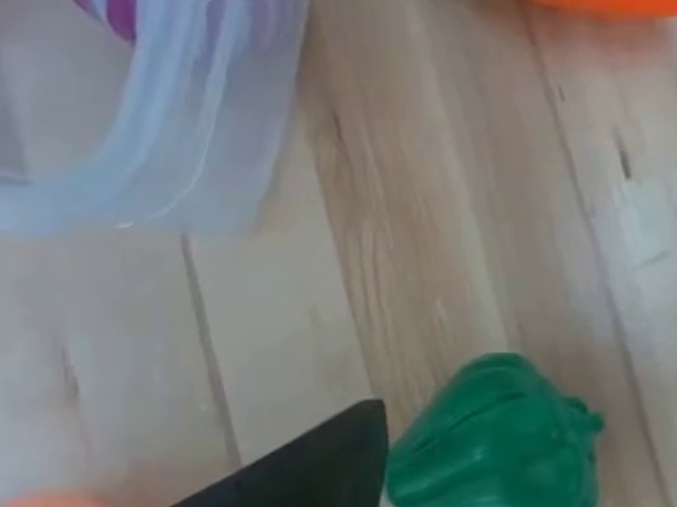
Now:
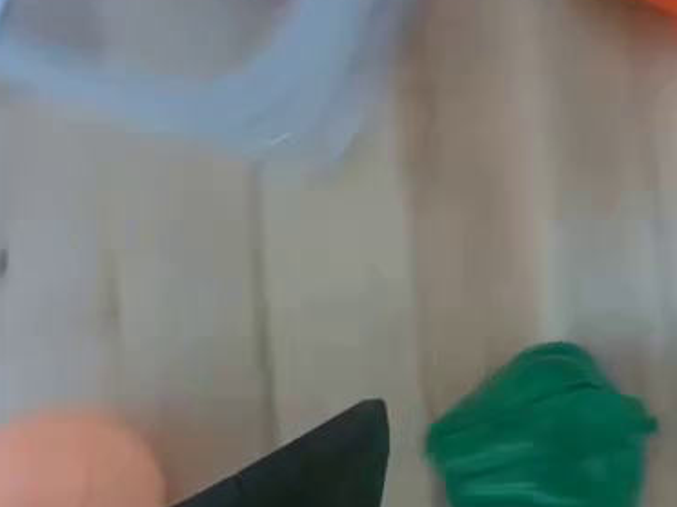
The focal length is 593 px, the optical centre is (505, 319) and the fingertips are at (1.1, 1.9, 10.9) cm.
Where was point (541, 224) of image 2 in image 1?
[466, 238]
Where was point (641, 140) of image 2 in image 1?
[555, 135]
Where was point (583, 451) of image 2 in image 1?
[527, 458]
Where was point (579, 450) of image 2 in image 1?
[523, 458]
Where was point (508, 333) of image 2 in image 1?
[449, 353]
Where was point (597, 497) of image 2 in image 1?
[549, 500]
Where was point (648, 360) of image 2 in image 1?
[592, 356]
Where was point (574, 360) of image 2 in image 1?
[508, 370]
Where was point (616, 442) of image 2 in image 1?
[557, 444]
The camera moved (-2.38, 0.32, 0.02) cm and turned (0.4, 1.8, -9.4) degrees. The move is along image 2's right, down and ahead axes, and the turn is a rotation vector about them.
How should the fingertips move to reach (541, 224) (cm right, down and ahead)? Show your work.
In image 1: (466, 238)
Lens distortion: small
Without the rotation = (466, 238) rotated by (-0.4, -1.8, 9.4) degrees = (461, 235)
Shift in x = 461 - 541 = -80 px
Pixels from centre = 461 - 505 = -44 px
Depth = (focal length * move right - pixels from centre * move ahead) / shift = (593 * (-2.38) - (-44) * 0.02) / (-80) = (-1411.34 - (-0.88)) / (-80) = -1410.46 / (-80) = 17.6 cm
Right of the camera = (x - centre x) * depth / focal length = (541 - 505) * 17.6 / 593 = 1.1 cm
Down from the camera = (y - centre y) * depth / focal length = (224 - 319) * 17.6 / 593 = -2.8 cm
Offset = (right, down, depth) - fingertips = (1.1, -2.8, 17.6) - (1.1, 1.9, 10.9) = (0.0, -4.7, 6.7) cm
Would closing now pinch that exact spot? no
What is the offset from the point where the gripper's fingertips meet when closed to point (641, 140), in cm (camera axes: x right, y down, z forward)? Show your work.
In image 1: (555, 135)
Lens distortion: small
Without the rotation = (555, 135) rotated by (-0.4, -1.8, 9.4) degrees = (565, 149)
Shift in x = 565 - 641 = -76 px
Pixels from centre = 565 - 505 = 60 px
Depth = (focal length * move right - pixels from centre * move ahead) / shift = (593 * (-2.38) - 60 * 0.02) / (-76) = (-1411.34 - 1.2) / (-76) = -1412.54 / (-76) = 18.6 cm
Right of the camera = (x - centre x) * depth / focal length = (641 - 505) * 18.6 / 593 = 4.3 cm
Down from the camera = (y - centre y) * depth / focal length = (140 - 319) * 18.6 / 593 = -5.6 cm
Offset = (right, down, depth) - fingertips = (4.3, -5.6, 18.6) - (1.1, 1.9, 10.9) = (3.2, -7.5, 7.7) cm
Would closing now pinch that exact spot? no
